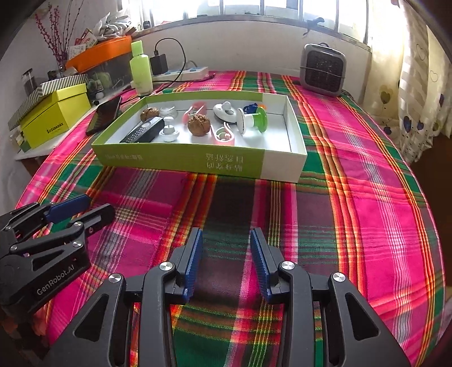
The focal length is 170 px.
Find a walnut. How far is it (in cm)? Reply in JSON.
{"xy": [200, 122], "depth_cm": 19.7}
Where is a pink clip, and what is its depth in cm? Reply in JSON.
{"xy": [198, 107], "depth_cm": 24.2}
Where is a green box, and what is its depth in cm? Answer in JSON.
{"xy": [269, 163], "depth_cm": 14.7}
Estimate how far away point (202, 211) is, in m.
0.146
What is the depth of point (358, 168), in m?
0.171
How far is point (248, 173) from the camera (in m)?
0.160
